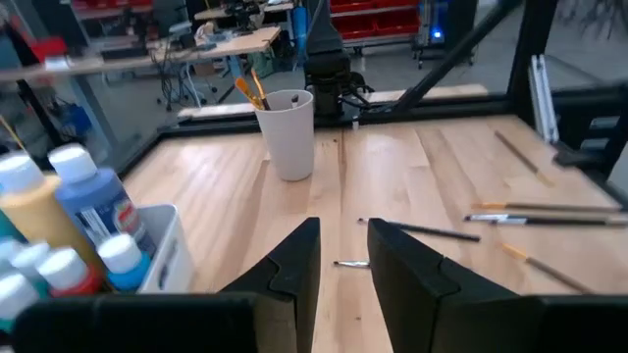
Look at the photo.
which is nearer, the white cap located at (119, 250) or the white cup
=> The white cap.
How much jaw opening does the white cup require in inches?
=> 2.8 inches.
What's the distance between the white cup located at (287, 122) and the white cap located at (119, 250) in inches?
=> 9.8 inches.
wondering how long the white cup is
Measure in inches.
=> 5.3 inches.
